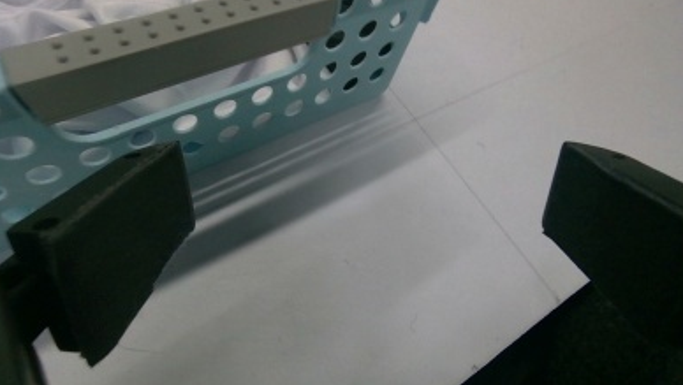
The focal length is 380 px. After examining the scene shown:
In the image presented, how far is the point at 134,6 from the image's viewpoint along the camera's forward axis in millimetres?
154

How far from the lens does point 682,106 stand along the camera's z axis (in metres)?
0.236

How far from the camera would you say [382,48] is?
16.6 centimetres

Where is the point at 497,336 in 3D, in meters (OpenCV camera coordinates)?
(0.063, 0.058, 0.153)

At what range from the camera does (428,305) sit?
154 millimetres

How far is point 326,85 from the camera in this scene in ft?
0.527

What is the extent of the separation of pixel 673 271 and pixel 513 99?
0.558 feet

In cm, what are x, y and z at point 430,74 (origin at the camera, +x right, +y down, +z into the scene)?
(5.0, -6.6, 21.4)

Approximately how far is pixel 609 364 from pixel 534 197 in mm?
97

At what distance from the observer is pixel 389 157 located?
0.184 meters

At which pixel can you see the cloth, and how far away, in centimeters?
[20, 14], 13.7 centimeters

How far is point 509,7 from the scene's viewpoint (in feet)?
0.834

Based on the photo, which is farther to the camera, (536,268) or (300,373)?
(536,268)

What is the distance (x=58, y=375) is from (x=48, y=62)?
103mm

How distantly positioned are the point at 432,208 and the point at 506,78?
103 millimetres

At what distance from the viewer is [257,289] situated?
0.481 ft

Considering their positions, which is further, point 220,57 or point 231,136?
point 231,136

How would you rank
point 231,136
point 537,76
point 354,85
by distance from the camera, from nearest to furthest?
point 231,136, point 354,85, point 537,76
